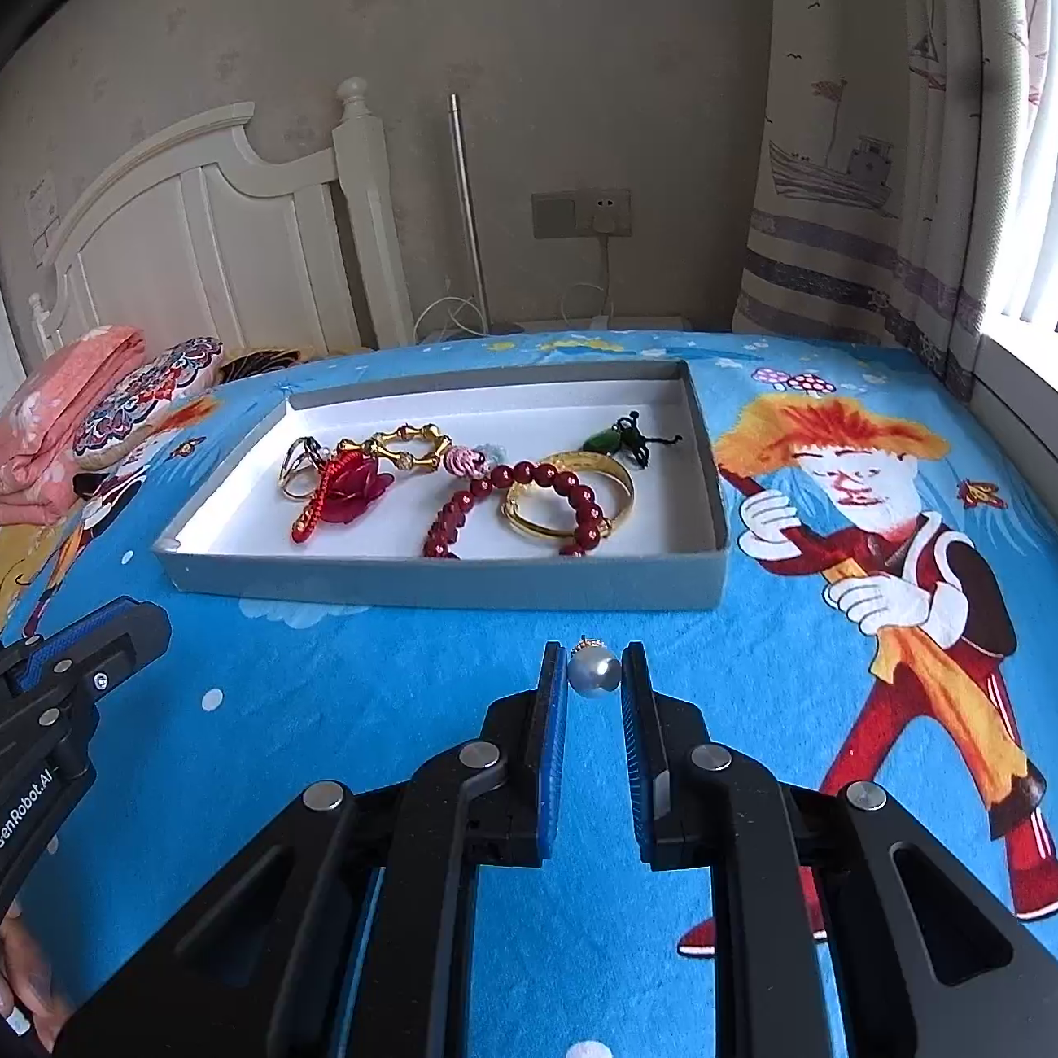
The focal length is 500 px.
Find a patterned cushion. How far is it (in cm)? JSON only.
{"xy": [182, 373], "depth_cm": 63.0}
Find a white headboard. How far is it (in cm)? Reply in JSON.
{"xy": [201, 259], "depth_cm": 75.0}
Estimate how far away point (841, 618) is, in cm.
18.8
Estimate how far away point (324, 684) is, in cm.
18.0
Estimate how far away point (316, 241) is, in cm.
75.6
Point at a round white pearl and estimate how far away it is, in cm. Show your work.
Pixel: (594, 670)
Endpoints: (594, 645), (594, 697)
Size in pixels = 697 − 645 = 52 px
Actual size ≈ 1.3 cm
Depth = focal length × actual size / size in pixels = 500 × 1.3 / 52 = 12.5 cm
